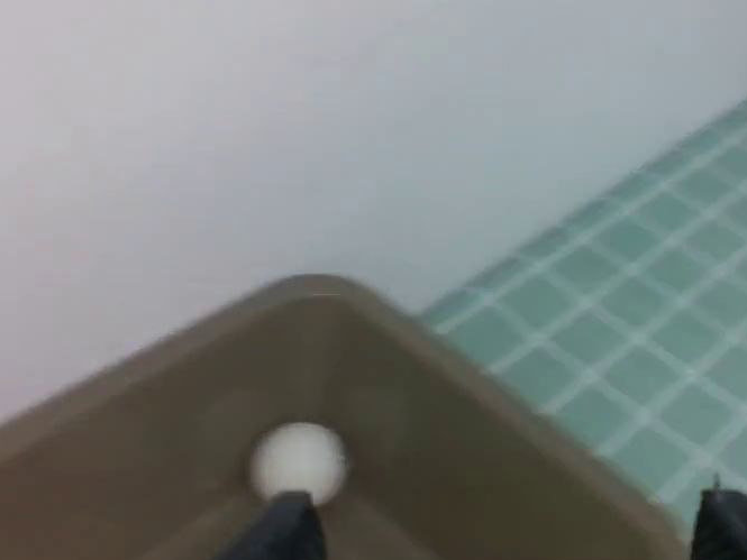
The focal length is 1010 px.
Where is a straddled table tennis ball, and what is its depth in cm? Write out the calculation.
Location: (297, 462)
Opposite edges: (253, 456), (347, 468)
Apparent span = sqrt((347 - 253)^2 + (468 - 456)^2) = 95 px
Physical span: about 4.3 cm
Distance from the camera = focal length * physical span / apparent span = 1010 * 4.3 / 95 = 45.7 cm
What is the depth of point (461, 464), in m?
0.440
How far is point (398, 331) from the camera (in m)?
0.443
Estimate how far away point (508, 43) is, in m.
0.496
